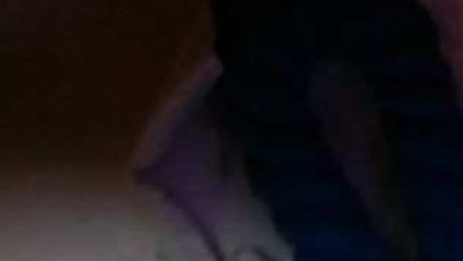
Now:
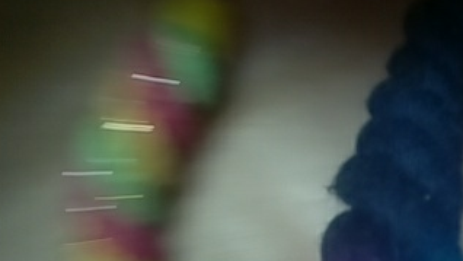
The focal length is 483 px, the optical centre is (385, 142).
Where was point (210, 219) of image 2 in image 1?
out of view
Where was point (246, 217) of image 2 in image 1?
out of view
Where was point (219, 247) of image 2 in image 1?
out of view
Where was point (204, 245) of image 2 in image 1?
out of view
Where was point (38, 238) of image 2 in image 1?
out of view
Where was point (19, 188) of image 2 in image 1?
out of view
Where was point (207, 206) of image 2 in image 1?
out of view
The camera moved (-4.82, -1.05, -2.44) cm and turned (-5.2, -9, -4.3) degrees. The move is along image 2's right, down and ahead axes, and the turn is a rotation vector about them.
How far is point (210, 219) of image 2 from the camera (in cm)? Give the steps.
Same point in image 1: out of view, so can't triangulate
Estimated depth ≈ 12.9 cm
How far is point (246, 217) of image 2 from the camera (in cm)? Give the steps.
Same point in image 1: out of view, so can't triangulate
Estimated depth ≈ 13.0 cm
